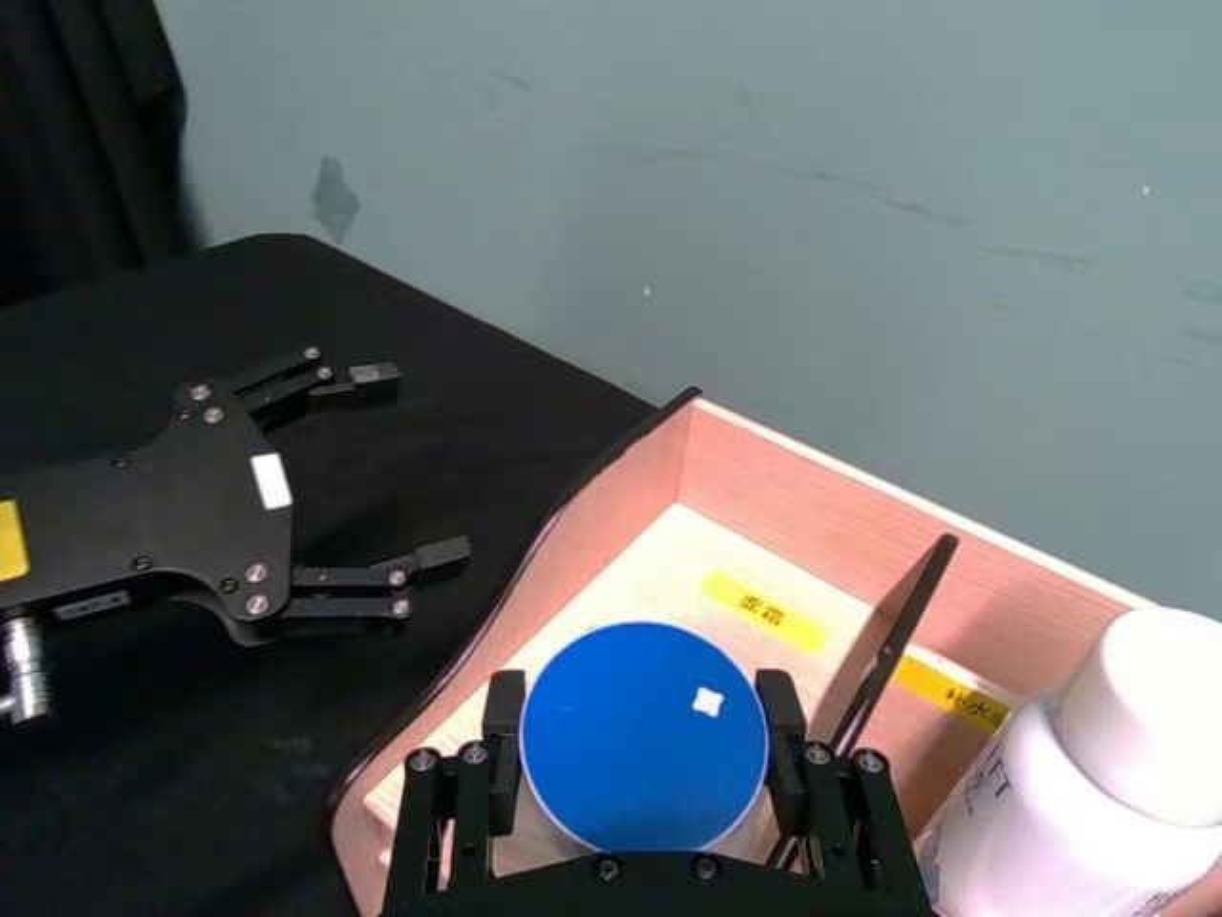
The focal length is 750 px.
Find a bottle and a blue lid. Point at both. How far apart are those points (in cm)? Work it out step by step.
Bottle: at (1083, 812), depth ~ 15.2 cm
Blue lid: at (642, 721), depth ~ 14.2 cm
Offset in the image plane ~ 9.3 cm
Depth offset = 15.2 - 14.2 = 1.0 cm
Straight-line distance = sqrt(offset in the image plane**2 + depth offset**2) = sqrt(9.3**2 + 1.0**2) = 9.4 cm
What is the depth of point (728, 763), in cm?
13.7
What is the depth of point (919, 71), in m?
0.341
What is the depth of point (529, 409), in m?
0.522
